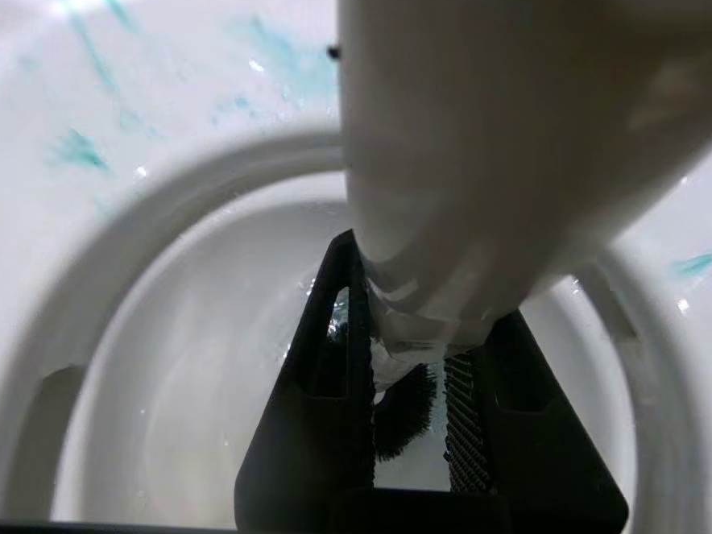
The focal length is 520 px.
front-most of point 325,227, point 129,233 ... point 129,233
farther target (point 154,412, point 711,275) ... point 154,412
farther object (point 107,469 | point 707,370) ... point 107,469
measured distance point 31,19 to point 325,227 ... 143 millimetres
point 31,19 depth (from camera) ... 189 millimetres
